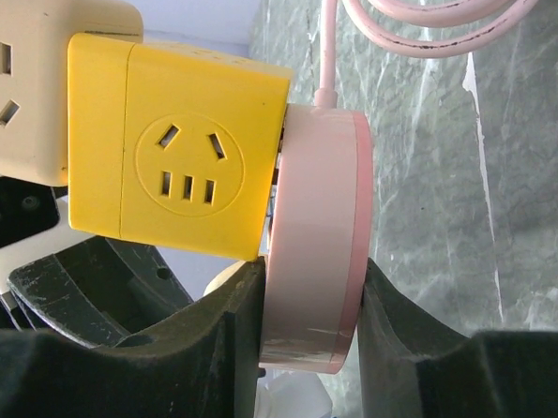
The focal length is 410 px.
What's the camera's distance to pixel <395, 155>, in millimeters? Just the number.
281
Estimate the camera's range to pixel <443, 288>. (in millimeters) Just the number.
236
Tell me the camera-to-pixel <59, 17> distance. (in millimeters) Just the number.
117
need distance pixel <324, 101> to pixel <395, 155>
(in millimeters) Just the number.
152
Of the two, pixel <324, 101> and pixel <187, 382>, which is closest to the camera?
pixel <187, 382>
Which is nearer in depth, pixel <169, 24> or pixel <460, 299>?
pixel <460, 299>
